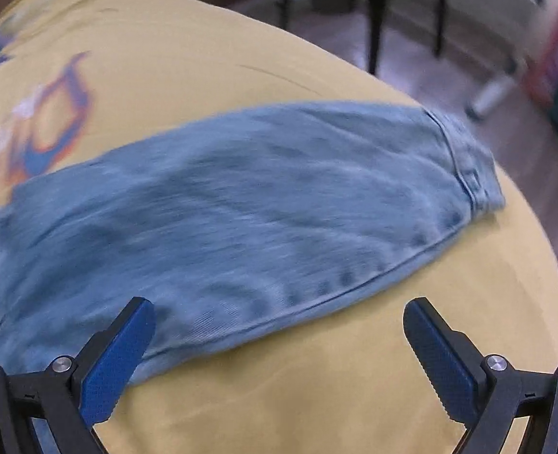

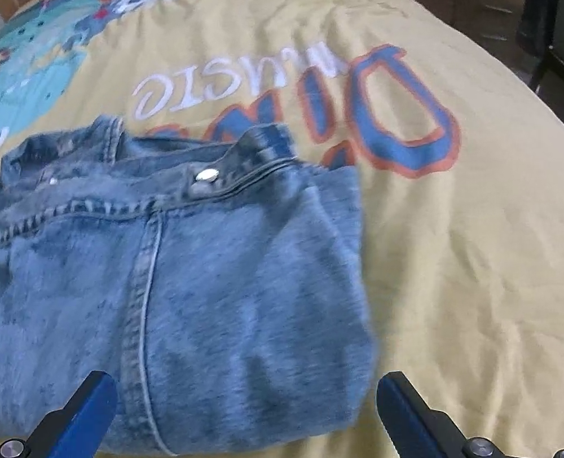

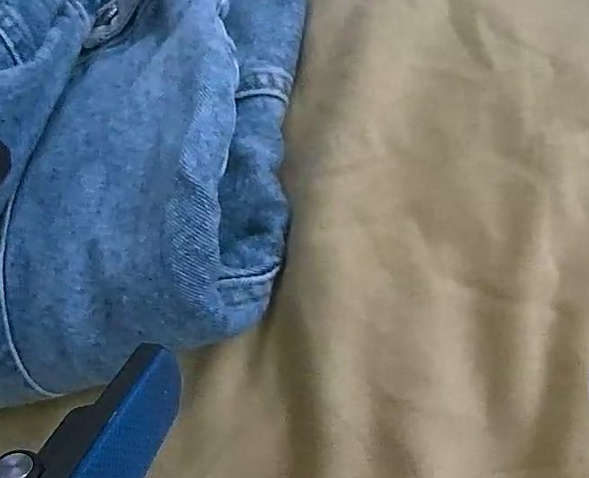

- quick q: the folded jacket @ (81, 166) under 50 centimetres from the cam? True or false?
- true
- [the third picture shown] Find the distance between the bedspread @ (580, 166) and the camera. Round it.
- By my estimate, the bedspread @ (580, 166) is 17 centimetres from the camera.
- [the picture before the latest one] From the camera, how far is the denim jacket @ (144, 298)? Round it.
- Measured from the camera, the denim jacket @ (144, 298) is 20 centimetres away.
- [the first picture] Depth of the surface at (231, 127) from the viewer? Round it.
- The camera is separated from the surface at (231, 127) by 21 centimetres.
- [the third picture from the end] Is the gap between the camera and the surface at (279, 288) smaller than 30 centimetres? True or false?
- true
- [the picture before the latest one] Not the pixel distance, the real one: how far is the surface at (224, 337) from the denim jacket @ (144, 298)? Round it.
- The straight-line distance between the surface at (224, 337) and the denim jacket @ (144, 298) is 6 centimetres.
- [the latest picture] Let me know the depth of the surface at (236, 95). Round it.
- Seen from the camera, the surface at (236, 95) lies at a depth of 21 centimetres.
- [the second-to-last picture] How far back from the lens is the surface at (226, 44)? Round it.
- Looking through the camera, the surface at (226, 44) is about 47 centimetres away.
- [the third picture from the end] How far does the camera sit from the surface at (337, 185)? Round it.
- The estimated depth of the surface at (337, 185) from the camera is 19 centimetres.
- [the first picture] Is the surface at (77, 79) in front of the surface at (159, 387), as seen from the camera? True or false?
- false
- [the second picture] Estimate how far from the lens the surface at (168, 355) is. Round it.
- Measured from the camera, the surface at (168, 355) is 17 centimetres away.
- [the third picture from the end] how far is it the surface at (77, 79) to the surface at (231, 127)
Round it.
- The surface at (77, 79) and the surface at (231, 127) are 30 centimetres apart.
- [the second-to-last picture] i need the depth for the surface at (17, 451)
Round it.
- Seen from the camera, the surface at (17, 451) lies at a depth of 5 centimetres.
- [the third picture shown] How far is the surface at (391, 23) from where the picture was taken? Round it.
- From where the picture was taken, the surface at (391, 23) is about 21 centimetres away.
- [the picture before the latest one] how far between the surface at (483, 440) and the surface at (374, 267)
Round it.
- The distance of the surface at (483, 440) from the surface at (374, 267) is about 16 centimetres.
